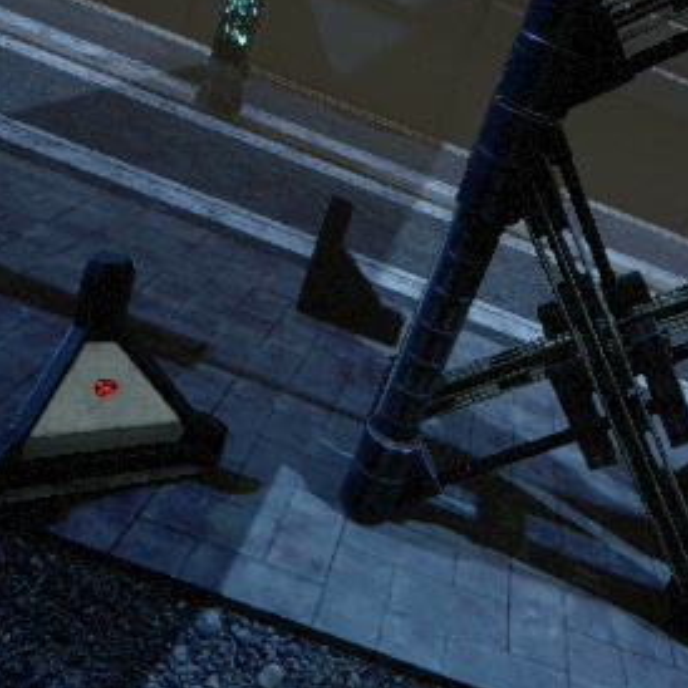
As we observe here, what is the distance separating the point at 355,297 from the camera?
8154 millimetres

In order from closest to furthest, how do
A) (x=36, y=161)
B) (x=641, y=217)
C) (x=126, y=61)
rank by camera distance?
(x=36, y=161) → (x=126, y=61) → (x=641, y=217)

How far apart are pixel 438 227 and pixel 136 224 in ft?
16.4

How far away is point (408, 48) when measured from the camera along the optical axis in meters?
17.3

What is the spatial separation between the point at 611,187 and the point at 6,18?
40.7ft

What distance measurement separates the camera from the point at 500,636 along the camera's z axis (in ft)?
17.0

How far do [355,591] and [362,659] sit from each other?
0.45 metres

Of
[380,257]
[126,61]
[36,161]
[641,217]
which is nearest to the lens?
[36,161]

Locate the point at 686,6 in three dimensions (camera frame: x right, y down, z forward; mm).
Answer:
(2217, -2177, 4917)

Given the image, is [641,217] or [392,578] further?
[641,217]

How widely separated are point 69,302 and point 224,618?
11.2ft

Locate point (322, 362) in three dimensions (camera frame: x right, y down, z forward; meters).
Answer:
(-0.16, 0.17, 7.58)

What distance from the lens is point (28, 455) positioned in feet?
16.8

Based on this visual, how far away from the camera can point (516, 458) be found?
17.8 ft

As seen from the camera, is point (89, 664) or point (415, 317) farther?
point (415, 317)

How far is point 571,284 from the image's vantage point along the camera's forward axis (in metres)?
4.78

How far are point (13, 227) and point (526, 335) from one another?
18.7ft

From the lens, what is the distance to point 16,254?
760cm

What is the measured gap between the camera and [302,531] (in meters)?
5.52

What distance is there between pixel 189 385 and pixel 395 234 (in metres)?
5.46

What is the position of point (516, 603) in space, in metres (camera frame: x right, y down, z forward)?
(1.22, 1.80, 5.49)

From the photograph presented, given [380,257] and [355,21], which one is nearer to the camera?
[380,257]

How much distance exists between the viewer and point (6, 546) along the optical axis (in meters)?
4.96
